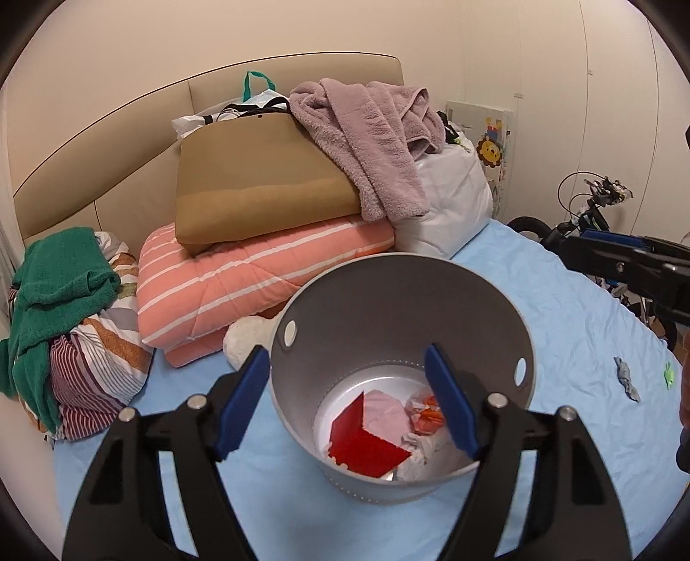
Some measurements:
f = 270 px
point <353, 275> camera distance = 28.4cm
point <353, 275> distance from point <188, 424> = 23.3cm
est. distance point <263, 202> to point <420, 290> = 32.7cm
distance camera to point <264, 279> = 49.0cm
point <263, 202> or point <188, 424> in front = Point <188, 424>
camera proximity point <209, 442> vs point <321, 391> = Point <209, 442>
